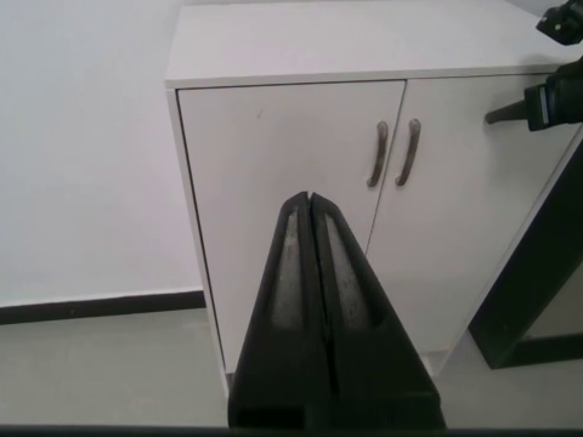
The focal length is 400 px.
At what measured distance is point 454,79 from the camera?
477 millimetres

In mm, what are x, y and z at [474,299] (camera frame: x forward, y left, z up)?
(822, -370, -164)

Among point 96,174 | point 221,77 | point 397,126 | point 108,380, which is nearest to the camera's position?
point 221,77

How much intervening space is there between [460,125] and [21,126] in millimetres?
768

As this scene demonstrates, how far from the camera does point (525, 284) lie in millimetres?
910

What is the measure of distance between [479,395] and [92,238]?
42.23 inches

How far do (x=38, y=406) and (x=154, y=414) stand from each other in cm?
29.6

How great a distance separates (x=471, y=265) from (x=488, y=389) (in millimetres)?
538

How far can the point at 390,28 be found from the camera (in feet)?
1.829

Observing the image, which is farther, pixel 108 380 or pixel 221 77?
pixel 108 380

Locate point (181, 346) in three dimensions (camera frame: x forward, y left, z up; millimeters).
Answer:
(1094, 306, -355)

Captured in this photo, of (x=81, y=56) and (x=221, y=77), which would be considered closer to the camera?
(x=221, y=77)

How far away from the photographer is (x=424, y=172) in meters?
0.569

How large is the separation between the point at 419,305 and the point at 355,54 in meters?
0.532

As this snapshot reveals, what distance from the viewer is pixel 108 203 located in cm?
88.9

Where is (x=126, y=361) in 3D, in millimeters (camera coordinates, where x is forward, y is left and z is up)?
(1058, 446, -386)

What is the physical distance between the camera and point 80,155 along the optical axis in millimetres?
798

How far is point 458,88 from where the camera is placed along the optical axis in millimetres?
485

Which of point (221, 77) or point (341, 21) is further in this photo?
point (341, 21)

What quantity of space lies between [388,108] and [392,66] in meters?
0.050

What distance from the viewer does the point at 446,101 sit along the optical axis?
496mm

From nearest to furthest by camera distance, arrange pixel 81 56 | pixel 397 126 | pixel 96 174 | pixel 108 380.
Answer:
pixel 397 126, pixel 81 56, pixel 96 174, pixel 108 380

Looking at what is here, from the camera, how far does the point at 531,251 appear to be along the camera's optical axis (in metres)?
0.878
